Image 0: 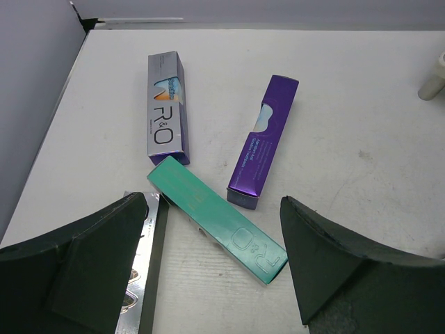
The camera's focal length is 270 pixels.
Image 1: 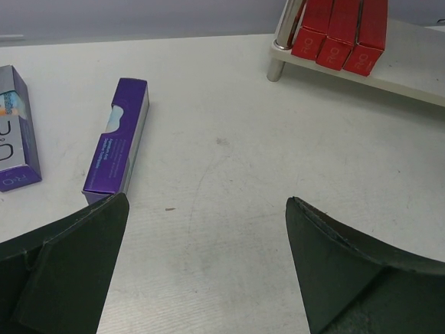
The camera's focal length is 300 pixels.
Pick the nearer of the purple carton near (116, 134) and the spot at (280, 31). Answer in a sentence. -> Of the spot at (280, 31) and the purple carton near (116, 134), the one nearer the lens is the purple carton near (116, 134).
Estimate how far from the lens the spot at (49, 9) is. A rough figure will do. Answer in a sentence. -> Seen from the camera, the spot at (49, 9) lies at a depth of 52 cm.
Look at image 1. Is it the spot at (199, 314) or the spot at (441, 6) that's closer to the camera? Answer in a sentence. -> Depth-wise, of the spot at (199, 314) and the spot at (441, 6), the nearer is the spot at (199, 314).
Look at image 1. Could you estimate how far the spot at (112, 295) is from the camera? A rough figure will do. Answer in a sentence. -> From where the picture was taken, the spot at (112, 295) is about 31 cm away.
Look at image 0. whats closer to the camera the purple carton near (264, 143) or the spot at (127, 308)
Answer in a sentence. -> Of the two, the purple carton near (264, 143) and the spot at (127, 308), the one nearest the camera is the spot at (127, 308).
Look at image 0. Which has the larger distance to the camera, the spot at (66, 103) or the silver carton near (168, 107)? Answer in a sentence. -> Comparing the silver carton near (168, 107) and the spot at (66, 103), the more distant object is the spot at (66, 103).
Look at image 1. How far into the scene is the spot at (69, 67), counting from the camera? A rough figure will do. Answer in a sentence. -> The spot at (69, 67) lies at roughly 49 cm from the camera.
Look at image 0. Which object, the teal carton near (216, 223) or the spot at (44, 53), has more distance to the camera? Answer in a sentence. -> Of the pair the teal carton near (216, 223) and the spot at (44, 53), the one farther out is the spot at (44, 53).
